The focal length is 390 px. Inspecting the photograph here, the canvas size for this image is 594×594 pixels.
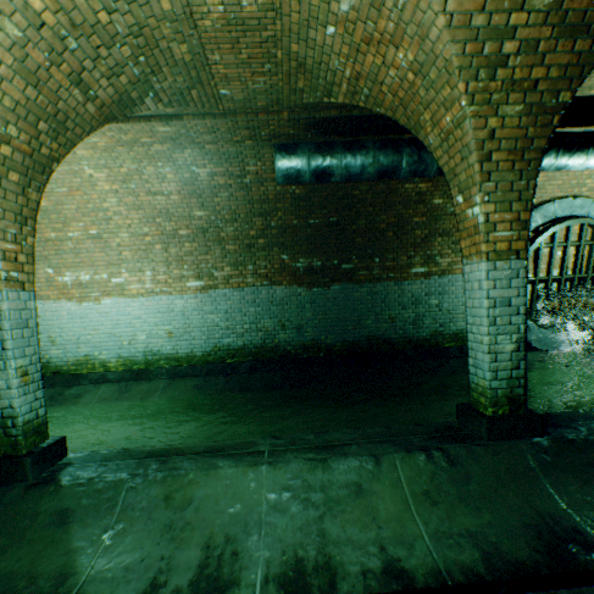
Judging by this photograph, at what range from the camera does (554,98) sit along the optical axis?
3.58m

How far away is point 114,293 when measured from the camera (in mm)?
8693

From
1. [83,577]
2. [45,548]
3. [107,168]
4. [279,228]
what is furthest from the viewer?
[279,228]

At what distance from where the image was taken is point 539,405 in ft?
20.5

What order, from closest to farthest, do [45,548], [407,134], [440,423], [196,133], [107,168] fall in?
[45,548] < [440,423] < [196,133] < [407,134] < [107,168]

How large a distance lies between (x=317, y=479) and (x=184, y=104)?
16.5 ft

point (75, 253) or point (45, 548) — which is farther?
point (75, 253)

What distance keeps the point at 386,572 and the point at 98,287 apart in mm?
8160

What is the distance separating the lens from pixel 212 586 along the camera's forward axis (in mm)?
2496

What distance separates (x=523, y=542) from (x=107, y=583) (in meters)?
2.99

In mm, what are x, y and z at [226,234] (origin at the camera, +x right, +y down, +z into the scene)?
(-1496, -1293, 8575)

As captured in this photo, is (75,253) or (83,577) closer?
(83,577)

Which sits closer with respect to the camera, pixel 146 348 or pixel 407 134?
pixel 407 134

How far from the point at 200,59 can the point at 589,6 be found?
379 cm

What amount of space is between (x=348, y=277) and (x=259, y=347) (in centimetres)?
254

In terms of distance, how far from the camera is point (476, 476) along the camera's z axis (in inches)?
132

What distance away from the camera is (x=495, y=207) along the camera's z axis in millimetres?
3798

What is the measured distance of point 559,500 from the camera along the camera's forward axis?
10.0 feet

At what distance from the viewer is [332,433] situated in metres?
4.31

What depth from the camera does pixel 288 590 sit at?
240 centimetres

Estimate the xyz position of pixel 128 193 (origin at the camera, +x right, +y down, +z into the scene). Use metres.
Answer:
(-3.27, -1.99, 7.99)

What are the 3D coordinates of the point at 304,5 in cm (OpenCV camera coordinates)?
(8, -274, 397)

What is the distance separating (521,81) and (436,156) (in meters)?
1.06
